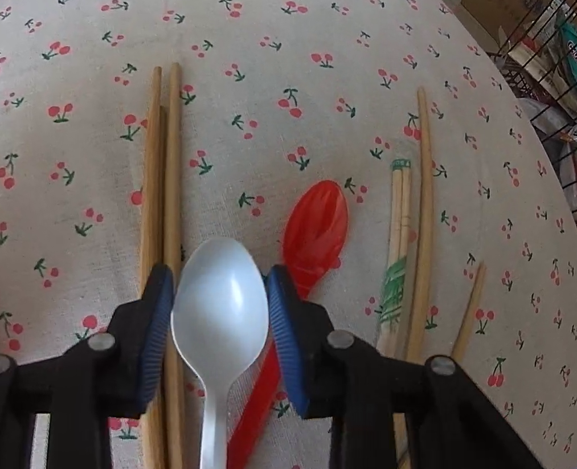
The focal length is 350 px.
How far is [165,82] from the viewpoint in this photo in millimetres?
158

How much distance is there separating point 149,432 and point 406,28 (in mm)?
287

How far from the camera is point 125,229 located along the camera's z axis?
14.0cm

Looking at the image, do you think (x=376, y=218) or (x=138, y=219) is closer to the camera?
(x=138, y=219)

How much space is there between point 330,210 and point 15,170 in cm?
15.3

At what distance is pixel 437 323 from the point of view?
0.554ft

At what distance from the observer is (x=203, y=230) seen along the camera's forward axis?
149mm

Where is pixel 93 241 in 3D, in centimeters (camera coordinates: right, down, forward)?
(-8.3, 0.5, 13.5)

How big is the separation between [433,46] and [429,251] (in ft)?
0.51

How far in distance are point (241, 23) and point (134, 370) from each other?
19.1 centimetres

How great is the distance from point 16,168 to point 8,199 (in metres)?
0.02

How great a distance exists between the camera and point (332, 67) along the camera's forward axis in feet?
0.62

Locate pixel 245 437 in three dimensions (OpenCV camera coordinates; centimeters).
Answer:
(-1.4, 8.7, 13.2)

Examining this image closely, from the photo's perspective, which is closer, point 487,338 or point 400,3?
point 487,338

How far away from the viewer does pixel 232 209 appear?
155 mm

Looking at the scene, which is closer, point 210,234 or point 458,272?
point 210,234

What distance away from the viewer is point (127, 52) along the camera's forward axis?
0.16 metres

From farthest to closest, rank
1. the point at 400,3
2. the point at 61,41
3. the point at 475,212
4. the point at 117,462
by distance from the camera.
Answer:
1. the point at 400,3
2. the point at 475,212
3. the point at 61,41
4. the point at 117,462

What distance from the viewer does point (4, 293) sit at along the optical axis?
11.8cm

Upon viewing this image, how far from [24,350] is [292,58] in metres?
0.21

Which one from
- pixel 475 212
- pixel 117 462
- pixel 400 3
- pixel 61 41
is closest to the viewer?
pixel 117 462

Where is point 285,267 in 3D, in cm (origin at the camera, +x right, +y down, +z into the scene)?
(-0.1, 1.1, 11.9)

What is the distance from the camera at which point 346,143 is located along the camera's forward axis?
178 millimetres
